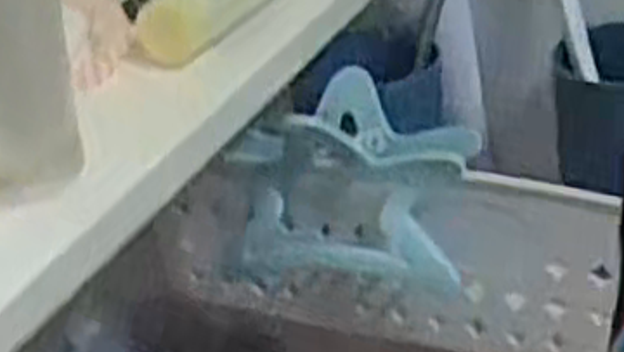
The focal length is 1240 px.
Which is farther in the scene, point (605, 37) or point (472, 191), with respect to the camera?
point (605, 37)

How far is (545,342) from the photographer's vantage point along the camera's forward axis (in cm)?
46.3

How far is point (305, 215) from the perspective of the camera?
1.587 feet

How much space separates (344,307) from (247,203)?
0.189 feet

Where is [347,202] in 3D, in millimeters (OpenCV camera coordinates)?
(14, 10, 471)

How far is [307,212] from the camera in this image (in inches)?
18.99

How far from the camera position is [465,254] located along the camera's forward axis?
462mm

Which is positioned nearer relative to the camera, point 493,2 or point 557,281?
point 557,281

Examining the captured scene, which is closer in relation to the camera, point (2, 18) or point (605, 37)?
point (2, 18)

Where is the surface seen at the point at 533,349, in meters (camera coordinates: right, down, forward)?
(0.083, 0.065, 0.467)

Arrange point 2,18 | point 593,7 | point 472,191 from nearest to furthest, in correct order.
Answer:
point 2,18
point 472,191
point 593,7

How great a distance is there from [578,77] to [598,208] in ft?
0.25

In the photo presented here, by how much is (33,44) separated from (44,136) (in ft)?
0.09

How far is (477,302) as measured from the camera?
47.0 cm

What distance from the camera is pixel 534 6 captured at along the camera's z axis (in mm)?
509

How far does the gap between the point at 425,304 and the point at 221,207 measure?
94 mm

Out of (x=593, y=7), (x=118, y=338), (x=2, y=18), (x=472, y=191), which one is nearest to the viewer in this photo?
(x=2, y=18)

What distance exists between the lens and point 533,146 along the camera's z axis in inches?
21.25

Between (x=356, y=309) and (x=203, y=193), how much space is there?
7.8 centimetres

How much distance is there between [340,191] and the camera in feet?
1.54

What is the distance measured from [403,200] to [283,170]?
48mm

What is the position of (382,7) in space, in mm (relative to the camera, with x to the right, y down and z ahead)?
(30, -71, 522)

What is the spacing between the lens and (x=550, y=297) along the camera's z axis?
0.45 m
